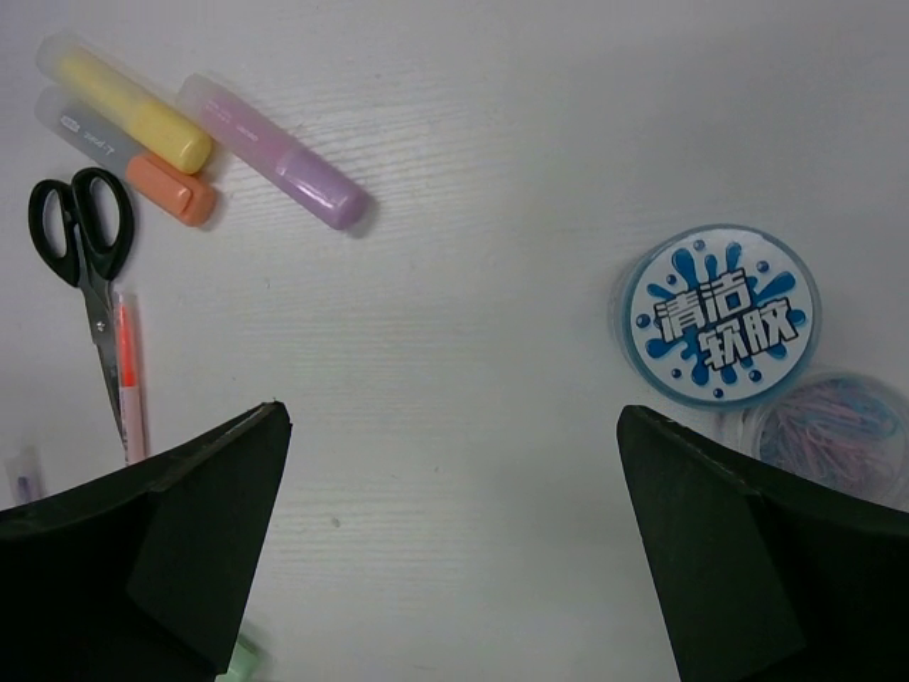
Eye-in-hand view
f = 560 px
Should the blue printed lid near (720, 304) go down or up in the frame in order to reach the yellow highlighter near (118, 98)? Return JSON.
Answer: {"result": "up"}
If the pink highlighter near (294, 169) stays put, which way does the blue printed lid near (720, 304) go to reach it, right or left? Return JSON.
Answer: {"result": "left"}
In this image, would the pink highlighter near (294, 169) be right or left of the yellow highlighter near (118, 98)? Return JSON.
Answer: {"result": "right"}
